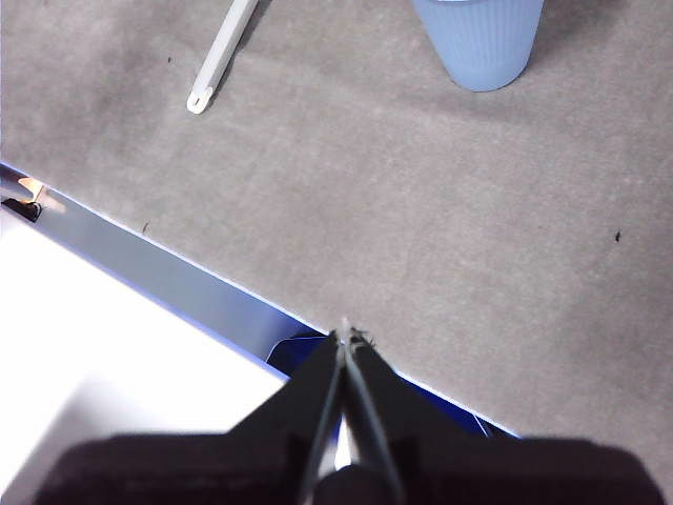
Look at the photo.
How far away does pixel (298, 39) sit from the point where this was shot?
39.0 centimeters
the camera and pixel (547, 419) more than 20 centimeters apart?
Yep
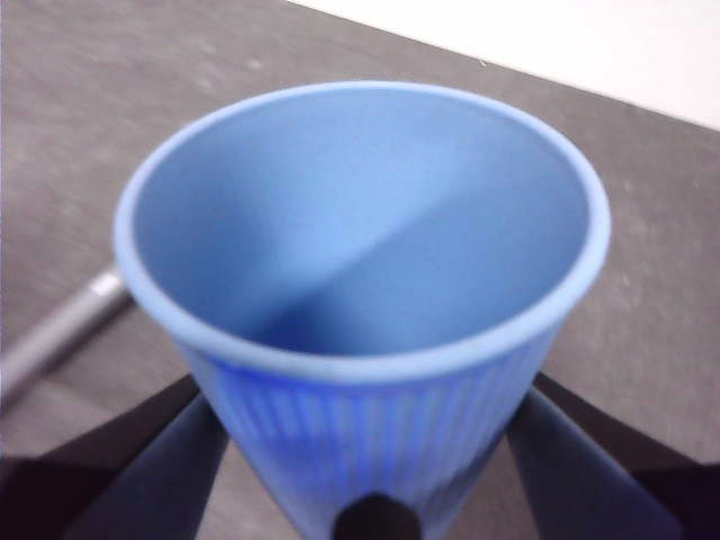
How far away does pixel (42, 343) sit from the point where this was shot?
29.2 centimeters
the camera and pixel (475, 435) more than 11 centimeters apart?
Nope
